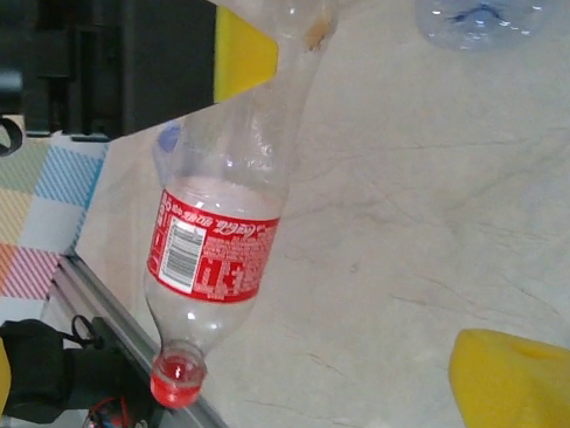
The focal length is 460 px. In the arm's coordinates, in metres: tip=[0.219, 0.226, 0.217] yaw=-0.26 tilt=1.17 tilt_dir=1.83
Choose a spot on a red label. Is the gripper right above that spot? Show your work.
Red label: at (216, 240)
Spot straight below the gripper: (565, 384)
Error right in the picture ~ -0.083 m
Error up in the picture ~ 0.062 m
Picture right, in the arm's axes = (cos(yaw), sin(yaw)) = (cos(-0.26), sin(-0.26)) = (0.966, -0.257)
Picture up, in the arm's axes = (-sin(yaw), cos(yaw)) = (0.257, 0.966)
Move = error right * picture right + error up * picture up = -0.083 * (0.966, -0.257) + 0.062 * (0.257, 0.966) = (-0.064, 0.081) m
Goal = tip + move = (0.219, 0.226) + (-0.064, 0.081) = (0.155, 0.307) m
Distance to move = sqrt((-0.064)**2 + 0.081**2) = 0.103 m
Lined up (within 0.02 m)? 0.103 >= 0.02, so no
